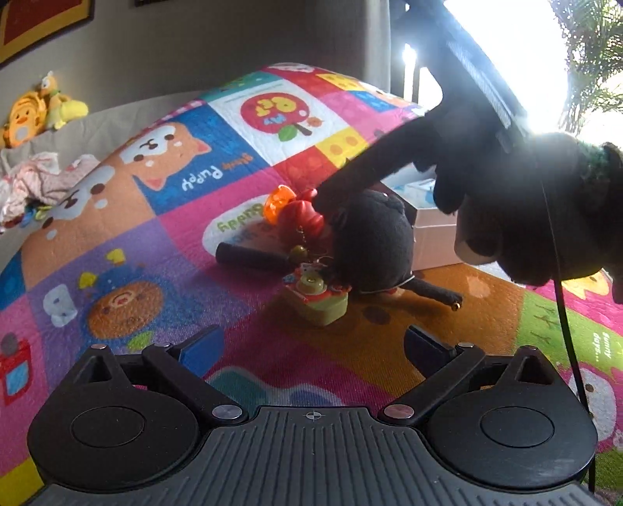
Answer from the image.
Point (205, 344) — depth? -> 11.5 cm
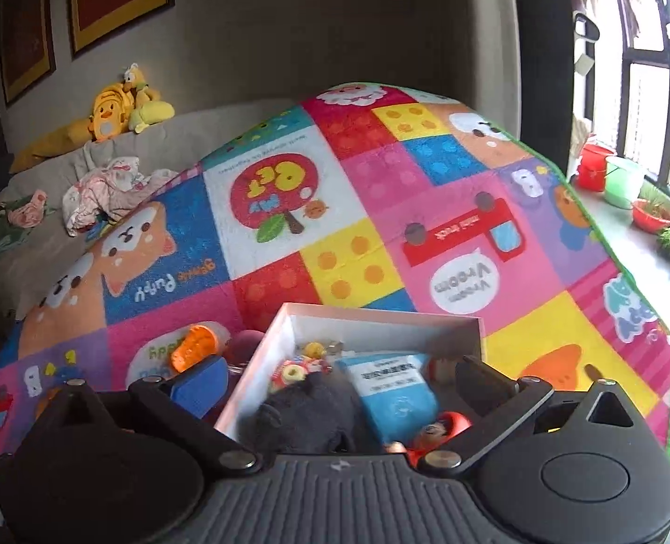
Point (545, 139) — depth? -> 83.1 cm
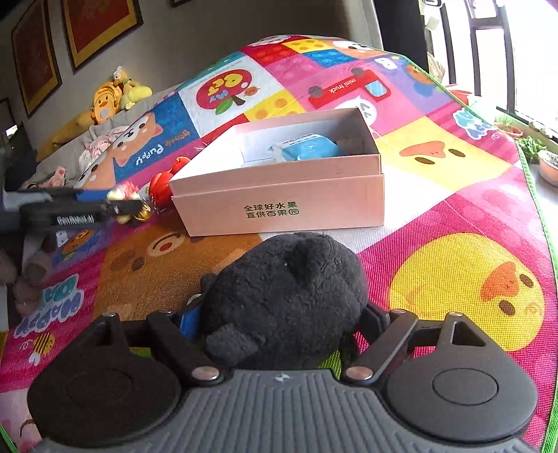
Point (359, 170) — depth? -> 19.6 cm
